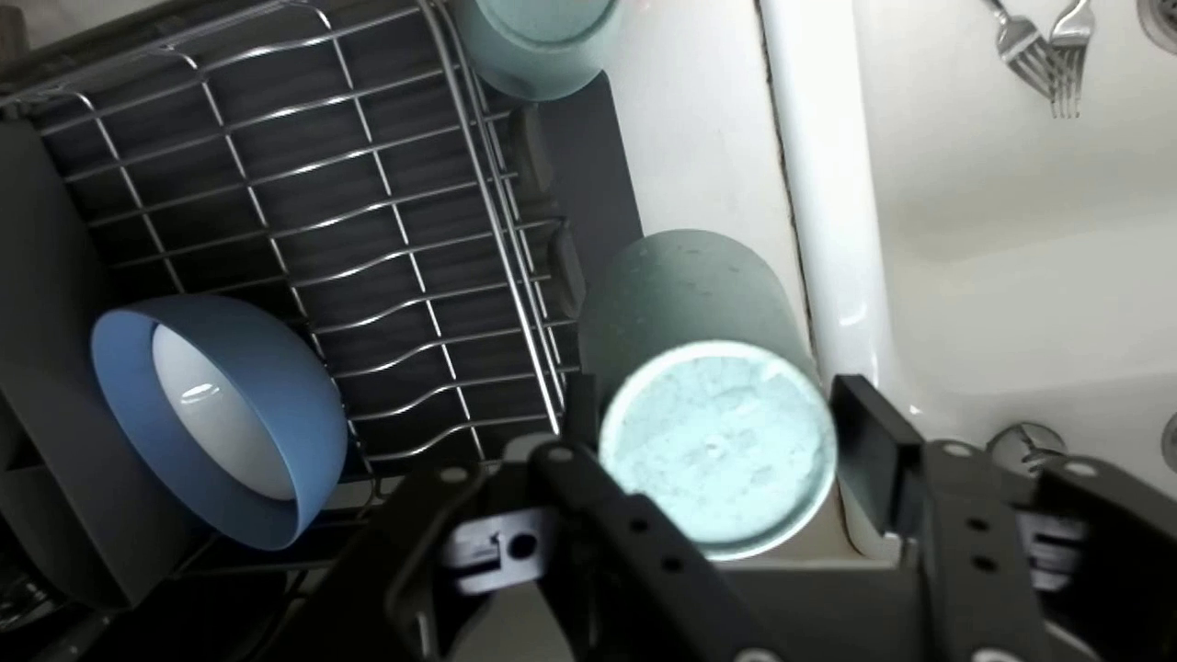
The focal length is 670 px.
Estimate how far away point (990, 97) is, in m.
0.519
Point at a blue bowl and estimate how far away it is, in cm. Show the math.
Pixel: (251, 346)
Edges: (127, 306), (324, 503)
Size in pixels = √((324 - 127)² + (503 - 306)²) = 279 px
True size ≈ 15.1 cm
Distance = focal length · true size / size in pixels = 670 · 15.1 / 279 = 36.3 cm
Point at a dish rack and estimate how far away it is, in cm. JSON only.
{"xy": [291, 166], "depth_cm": 40.6}
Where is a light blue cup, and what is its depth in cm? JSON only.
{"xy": [537, 42], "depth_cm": 23.5}
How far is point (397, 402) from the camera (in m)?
0.444
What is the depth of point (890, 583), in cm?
9.3
